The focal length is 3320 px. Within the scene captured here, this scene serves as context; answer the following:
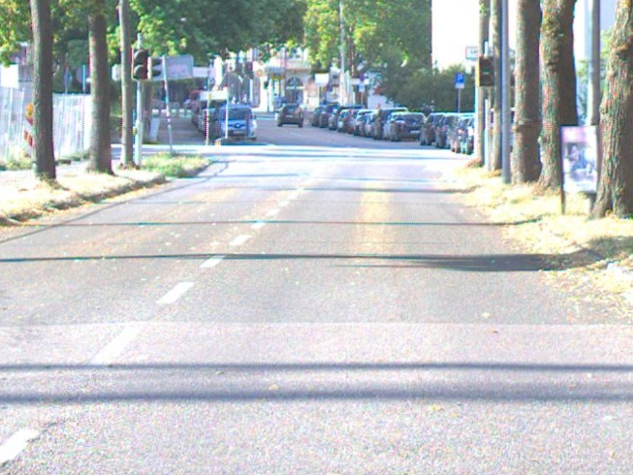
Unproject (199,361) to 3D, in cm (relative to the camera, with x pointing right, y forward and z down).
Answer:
(-61, 1738, 64)

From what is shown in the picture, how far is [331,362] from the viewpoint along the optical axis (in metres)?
17.2

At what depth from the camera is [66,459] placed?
12.7 meters

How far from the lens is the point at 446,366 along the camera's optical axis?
16680mm

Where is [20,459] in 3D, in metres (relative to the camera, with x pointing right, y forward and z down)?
(-1.13, 12.82, 0.85)

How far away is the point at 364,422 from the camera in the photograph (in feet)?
46.5

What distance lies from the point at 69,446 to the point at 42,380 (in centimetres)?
309

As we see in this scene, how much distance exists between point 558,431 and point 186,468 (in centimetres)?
198

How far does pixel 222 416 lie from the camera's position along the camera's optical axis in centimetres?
1459

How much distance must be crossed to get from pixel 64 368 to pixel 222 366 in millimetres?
805

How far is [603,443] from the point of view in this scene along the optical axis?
523 inches

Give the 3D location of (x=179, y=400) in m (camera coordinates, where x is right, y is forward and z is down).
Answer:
(-0.62, 15.15, 0.74)

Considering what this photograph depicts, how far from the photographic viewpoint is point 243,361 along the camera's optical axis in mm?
17383

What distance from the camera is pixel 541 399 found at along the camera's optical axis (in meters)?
15.0

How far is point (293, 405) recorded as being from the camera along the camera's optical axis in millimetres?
14973
